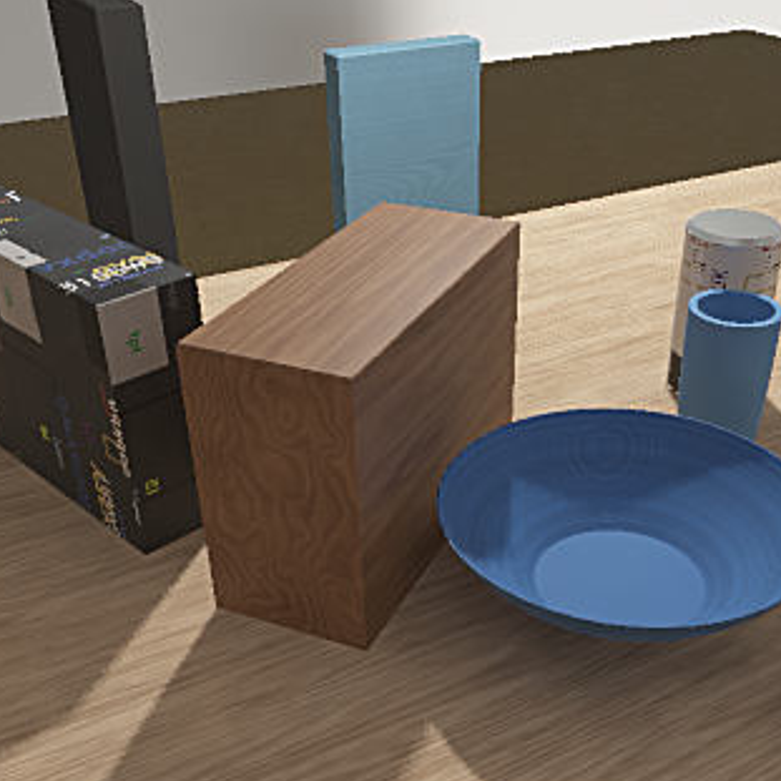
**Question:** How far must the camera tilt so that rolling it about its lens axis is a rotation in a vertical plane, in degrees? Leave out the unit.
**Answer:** 28

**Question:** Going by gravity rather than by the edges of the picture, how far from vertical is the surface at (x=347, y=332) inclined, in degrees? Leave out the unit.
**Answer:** 90

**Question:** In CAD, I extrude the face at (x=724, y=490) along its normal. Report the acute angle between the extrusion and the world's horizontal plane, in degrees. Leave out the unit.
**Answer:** 46

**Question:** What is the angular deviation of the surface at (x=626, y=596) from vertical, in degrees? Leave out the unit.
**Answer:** 90

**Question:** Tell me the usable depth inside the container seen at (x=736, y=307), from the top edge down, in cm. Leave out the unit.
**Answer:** 8.9

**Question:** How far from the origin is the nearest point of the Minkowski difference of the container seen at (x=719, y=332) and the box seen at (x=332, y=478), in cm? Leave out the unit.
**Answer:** 10.9

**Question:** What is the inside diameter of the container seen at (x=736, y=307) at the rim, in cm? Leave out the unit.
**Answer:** 4.8

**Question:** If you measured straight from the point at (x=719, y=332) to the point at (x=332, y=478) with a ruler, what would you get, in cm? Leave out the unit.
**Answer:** 28.4

